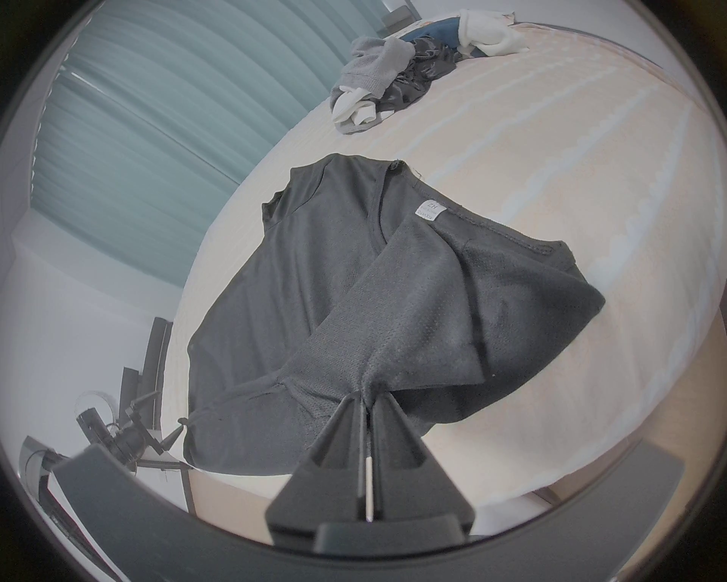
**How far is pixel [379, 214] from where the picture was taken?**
18.6 centimeters

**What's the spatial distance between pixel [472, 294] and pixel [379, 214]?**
12.1 centimeters

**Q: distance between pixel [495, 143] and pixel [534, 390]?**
20.6 centimeters

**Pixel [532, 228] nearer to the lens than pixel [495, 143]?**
Yes

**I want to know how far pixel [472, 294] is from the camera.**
10.5 centimeters

